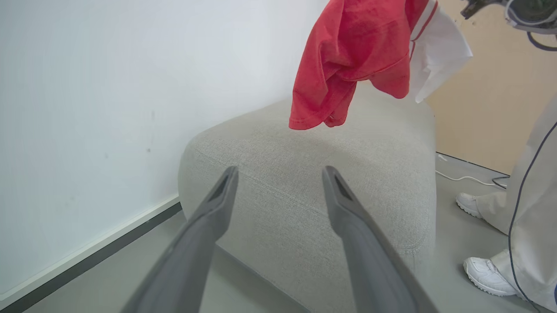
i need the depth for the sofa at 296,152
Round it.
around 43 cm
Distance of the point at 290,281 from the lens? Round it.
around 39 cm
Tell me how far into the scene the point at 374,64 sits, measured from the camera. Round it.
around 24 cm
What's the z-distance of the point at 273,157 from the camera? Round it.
around 42 cm
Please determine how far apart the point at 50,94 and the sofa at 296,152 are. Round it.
around 46 cm
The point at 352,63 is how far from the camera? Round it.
around 25 cm
